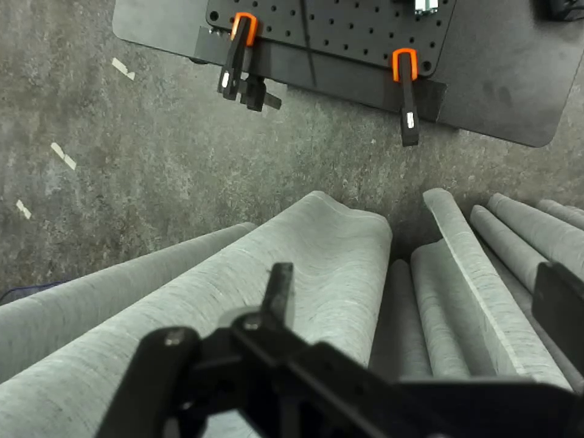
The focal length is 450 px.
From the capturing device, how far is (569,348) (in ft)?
0.427

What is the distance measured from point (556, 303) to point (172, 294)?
17.14 inches

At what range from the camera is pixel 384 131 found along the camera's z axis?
145.6 cm

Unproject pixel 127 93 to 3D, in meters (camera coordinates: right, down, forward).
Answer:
(-0.592, -0.453, 1.666)

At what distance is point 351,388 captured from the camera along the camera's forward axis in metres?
0.085

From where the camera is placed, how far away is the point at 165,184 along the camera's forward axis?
1662 mm

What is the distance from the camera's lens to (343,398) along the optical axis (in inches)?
3.22

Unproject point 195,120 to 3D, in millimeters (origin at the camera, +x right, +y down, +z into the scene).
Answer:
(-339, -348, 1610)

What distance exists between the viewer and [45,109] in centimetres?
175.9

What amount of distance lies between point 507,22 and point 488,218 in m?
0.691

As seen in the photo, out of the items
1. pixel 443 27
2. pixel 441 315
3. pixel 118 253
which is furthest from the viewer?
pixel 118 253

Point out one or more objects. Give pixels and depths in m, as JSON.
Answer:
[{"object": "black table", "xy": [507, 73], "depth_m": 0.527}]

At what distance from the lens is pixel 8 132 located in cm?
181.2

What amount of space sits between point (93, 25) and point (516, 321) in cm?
174.8

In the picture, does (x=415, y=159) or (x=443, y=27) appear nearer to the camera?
(x=443, y=27)

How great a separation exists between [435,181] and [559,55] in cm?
93.9

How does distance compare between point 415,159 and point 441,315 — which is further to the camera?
point 415,159

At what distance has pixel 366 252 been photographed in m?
0.898
